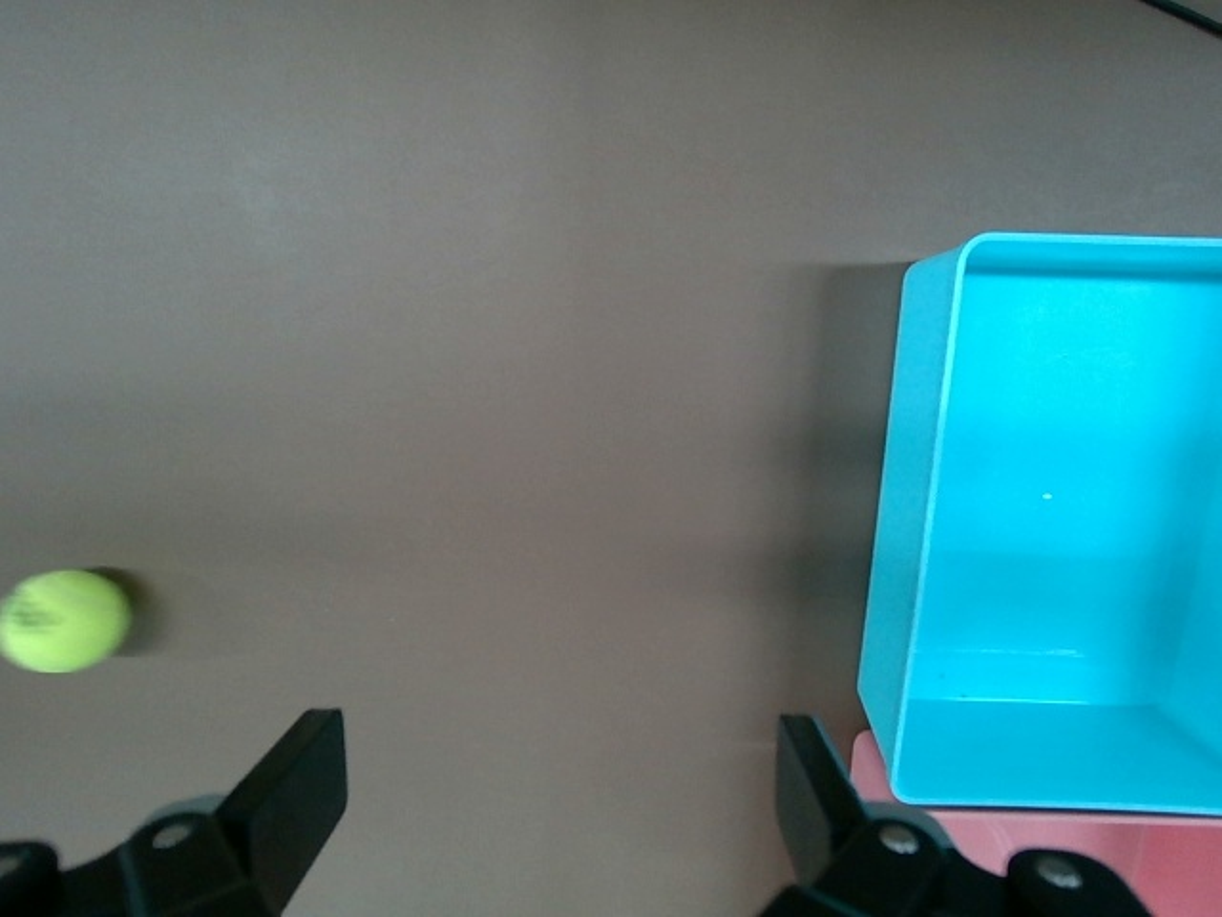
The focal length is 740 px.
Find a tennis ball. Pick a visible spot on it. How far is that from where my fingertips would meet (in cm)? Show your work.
Where the fingertips would meet: pixel (566, 730), depth ≈ 16.4 cm
Tennis ball: pixel (63, 621), depth ≈ 46.8 cm
Forward = object depth - fingertip depth = 46.8 - 16.4 = 30.4 cm
Right of the fingertips ≈ -34.2 cm
Down from the fingertips ≈ 4.3 cm
Distance = √(forward² + right² + down²) = √(30.4² + (-34.2)² + 4.3²) = 46.0 cm
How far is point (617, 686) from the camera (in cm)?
52.1
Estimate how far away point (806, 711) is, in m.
0.524
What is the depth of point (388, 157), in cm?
44.1
